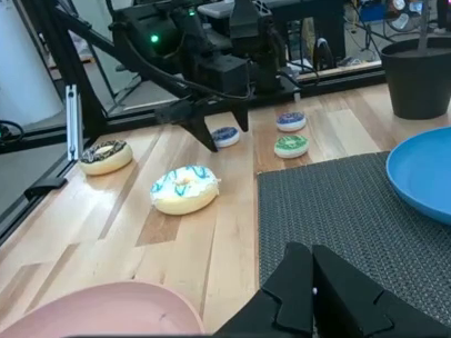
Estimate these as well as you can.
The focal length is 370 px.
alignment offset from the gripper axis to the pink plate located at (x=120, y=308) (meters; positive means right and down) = -0.140, 0.138
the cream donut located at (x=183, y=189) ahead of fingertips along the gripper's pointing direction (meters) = 0.307
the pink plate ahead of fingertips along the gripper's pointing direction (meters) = 0.155
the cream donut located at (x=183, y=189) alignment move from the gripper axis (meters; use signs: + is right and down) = -0.118, 0.086
